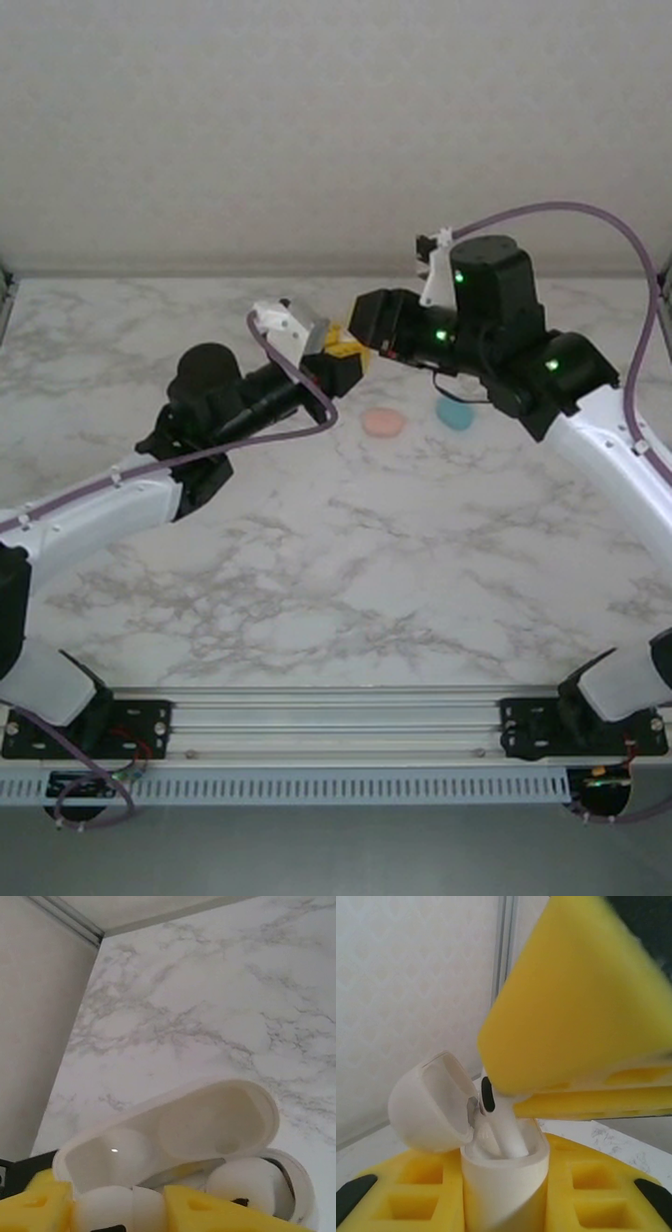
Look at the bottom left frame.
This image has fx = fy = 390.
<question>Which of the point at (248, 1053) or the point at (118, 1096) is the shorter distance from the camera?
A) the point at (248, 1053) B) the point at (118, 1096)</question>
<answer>A)</answer>
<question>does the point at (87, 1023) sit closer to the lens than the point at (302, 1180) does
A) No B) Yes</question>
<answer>A)</answer>
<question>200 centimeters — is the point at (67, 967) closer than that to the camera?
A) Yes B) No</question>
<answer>A)</answer>
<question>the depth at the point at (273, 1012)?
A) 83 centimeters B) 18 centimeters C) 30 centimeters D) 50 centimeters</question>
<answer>D)</answer>
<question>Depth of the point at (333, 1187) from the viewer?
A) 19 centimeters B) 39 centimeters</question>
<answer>B)</answer>
